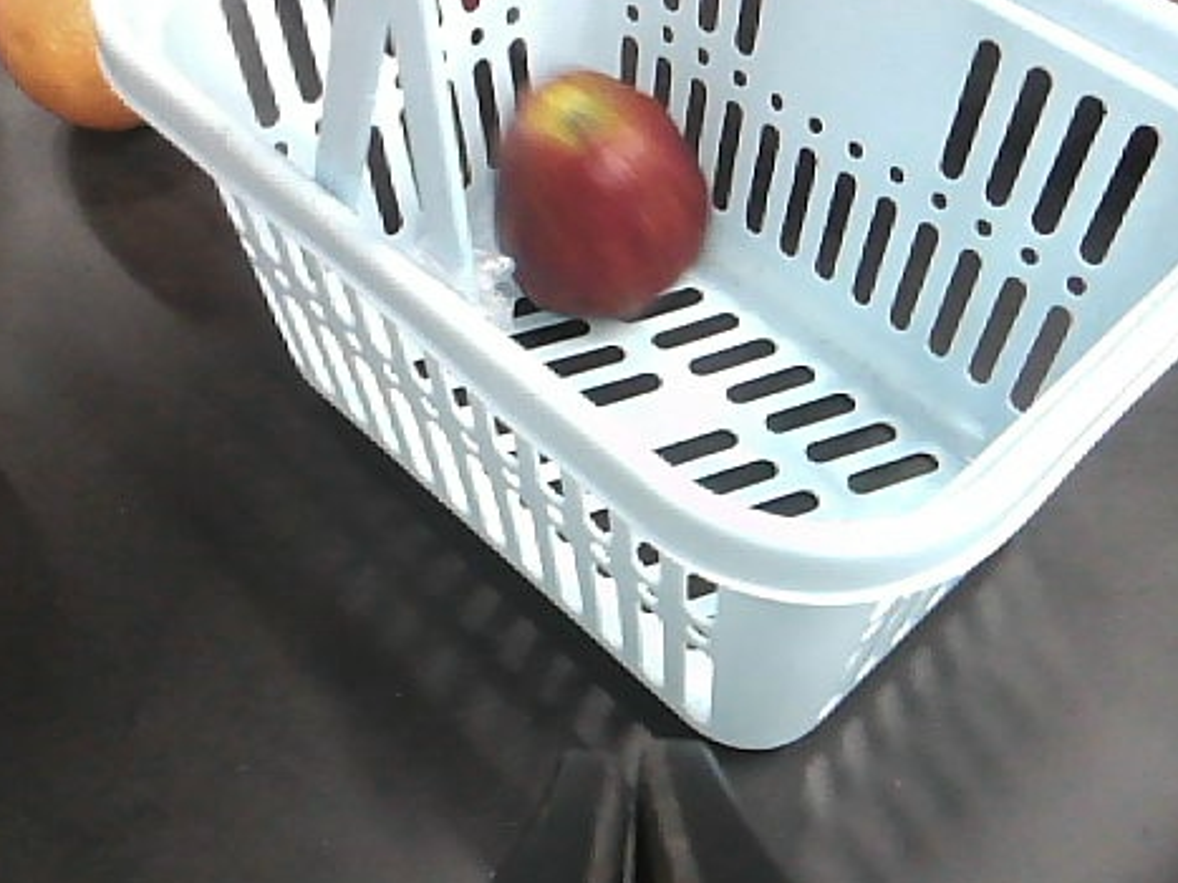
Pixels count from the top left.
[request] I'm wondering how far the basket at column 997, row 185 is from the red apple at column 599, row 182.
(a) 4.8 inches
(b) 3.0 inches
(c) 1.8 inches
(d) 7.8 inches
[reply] (a)
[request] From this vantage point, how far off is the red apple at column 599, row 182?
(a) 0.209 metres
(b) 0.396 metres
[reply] (b)
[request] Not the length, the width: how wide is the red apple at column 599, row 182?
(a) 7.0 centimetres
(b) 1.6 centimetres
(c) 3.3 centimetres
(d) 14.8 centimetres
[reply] (a)
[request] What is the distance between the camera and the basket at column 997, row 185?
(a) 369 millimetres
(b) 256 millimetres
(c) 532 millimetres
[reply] (a)
